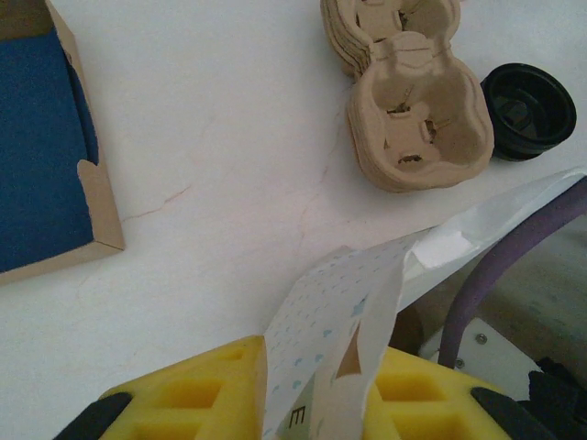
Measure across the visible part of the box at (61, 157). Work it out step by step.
Real size ≈ 20.0 cm
Edges: (61, 18), (61, 268)
Apparent size = 268 - 18 = 250 px
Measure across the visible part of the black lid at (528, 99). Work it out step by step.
Real size ≈ 9.0 cm
Edges: (522, 64), (538, 155)
Apparent size = √((538 - 522)² + (155 - 64)²) = 92 px
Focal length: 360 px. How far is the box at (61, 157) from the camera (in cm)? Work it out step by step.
Distance = focal length × real size / apparent size = 360 × 20.0 / 250 = 28.8 cm
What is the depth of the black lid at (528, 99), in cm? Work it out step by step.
Distance = focal length × real size / apparent size = 360 × 9.0 / 92 = 35.2 cm
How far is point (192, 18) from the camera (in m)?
0.34
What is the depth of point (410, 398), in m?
0.07
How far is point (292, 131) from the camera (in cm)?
33.7
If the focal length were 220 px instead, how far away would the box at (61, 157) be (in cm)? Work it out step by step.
Distance = focal length × real size / apparent size = 220 × 20.0 / 250 = 17.6 cm
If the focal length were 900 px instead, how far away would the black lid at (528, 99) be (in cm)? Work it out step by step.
Distance = focal length × real size / apparent size = 900 × 9.0 / 92 = 88.0 cm
